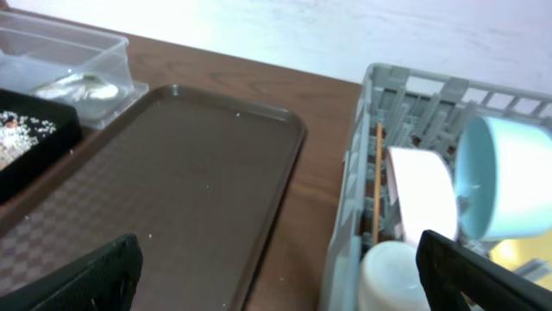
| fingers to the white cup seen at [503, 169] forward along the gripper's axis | 4.8in |
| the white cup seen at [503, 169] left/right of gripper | Right |
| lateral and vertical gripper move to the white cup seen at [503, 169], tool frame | 7.0in right, 1.2in down |
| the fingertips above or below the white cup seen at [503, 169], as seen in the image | Below |
